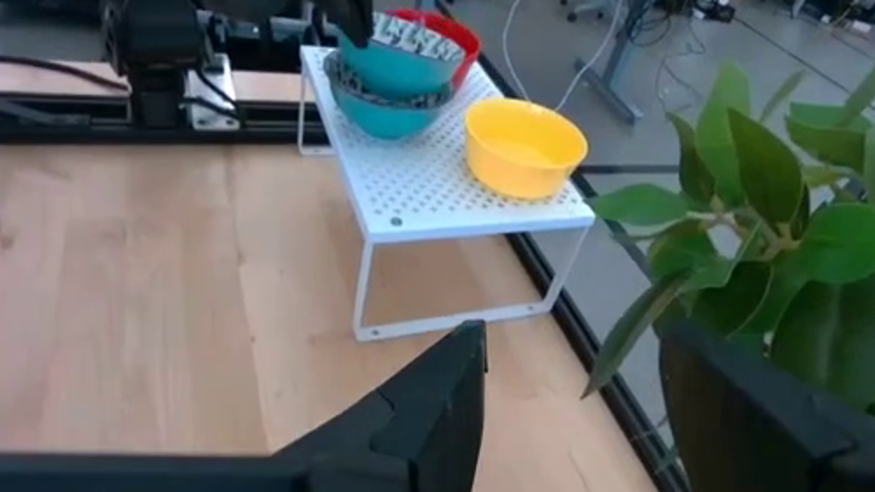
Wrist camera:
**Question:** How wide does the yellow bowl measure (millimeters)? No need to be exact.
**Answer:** 112 mm

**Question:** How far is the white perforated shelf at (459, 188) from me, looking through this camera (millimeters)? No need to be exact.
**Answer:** 515 mm

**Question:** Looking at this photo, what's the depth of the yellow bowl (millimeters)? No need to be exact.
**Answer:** 571 mm

